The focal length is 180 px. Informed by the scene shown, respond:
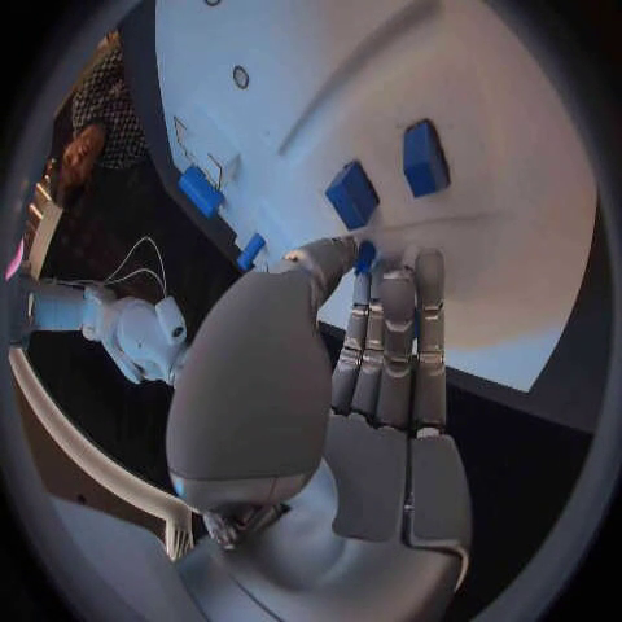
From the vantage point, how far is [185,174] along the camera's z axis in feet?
0.553

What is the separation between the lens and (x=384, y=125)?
0.168ft

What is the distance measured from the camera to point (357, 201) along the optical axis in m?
0.073

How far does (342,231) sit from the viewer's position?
0.392 ft

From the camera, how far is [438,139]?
0.137 ft

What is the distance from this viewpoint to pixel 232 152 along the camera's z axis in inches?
4.56
